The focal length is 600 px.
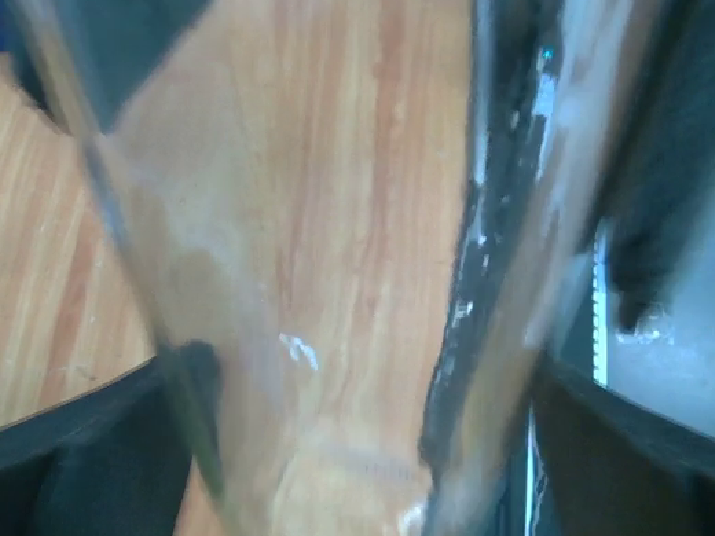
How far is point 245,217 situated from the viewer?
1.463 feet

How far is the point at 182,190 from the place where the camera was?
1.435 feet

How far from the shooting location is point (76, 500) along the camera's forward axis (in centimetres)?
8.5

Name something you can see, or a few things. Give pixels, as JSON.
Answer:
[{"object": "glass", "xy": [329, 227]}]

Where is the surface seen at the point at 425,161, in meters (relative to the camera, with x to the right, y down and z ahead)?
(0.056, -0.087, 0.491)

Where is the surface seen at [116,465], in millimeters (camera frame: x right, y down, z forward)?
(-40, 33, 98)

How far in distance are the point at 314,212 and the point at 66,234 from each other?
17.6 cm

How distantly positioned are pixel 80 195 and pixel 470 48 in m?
0.348

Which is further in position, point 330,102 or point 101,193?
point 330,102

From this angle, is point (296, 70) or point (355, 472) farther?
point (296, 70)

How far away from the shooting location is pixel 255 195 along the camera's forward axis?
0.453m

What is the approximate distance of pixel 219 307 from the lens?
422 millimetres

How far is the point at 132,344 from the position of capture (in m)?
0.405

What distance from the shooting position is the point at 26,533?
7.3 cm

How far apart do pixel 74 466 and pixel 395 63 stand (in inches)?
18.86

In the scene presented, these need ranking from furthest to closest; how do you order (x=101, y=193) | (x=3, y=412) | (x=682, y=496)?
(x=101, y=193)
(x=3, y=412)
(x=682, y=496)

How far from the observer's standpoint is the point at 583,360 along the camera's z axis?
46.8cm
